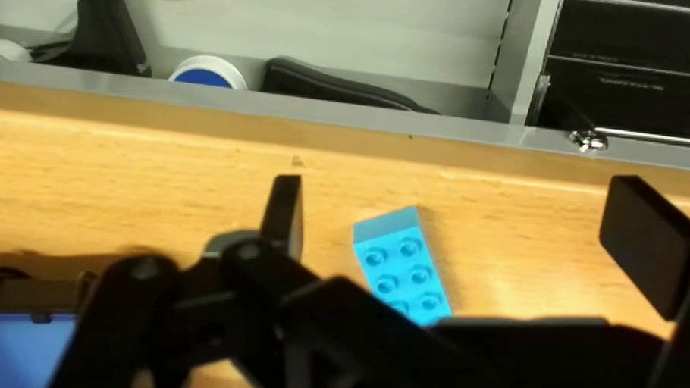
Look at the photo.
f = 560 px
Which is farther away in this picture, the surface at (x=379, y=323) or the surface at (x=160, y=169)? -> The surface at (x=160, y=169)
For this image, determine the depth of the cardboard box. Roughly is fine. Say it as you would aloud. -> Cardboard box not visible
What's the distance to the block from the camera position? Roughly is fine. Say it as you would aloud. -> Thirty-one centimetres
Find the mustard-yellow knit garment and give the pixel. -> Mustard-yellow knit garment not found
